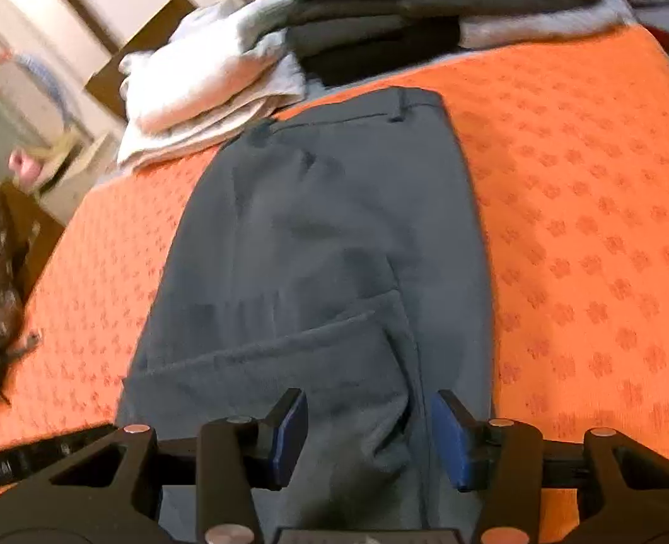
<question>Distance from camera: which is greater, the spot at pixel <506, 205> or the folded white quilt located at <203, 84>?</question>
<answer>folded white quilt located at <203, 84></answer>
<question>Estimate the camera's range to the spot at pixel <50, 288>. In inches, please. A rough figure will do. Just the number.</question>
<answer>23</answer>
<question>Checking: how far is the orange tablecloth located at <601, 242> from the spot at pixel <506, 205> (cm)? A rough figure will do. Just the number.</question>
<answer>7</answer>
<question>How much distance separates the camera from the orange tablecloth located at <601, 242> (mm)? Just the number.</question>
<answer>230</answer>
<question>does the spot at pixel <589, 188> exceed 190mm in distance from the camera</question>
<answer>Yep</answer>
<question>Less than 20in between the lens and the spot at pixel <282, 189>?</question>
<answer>Yep</answer>
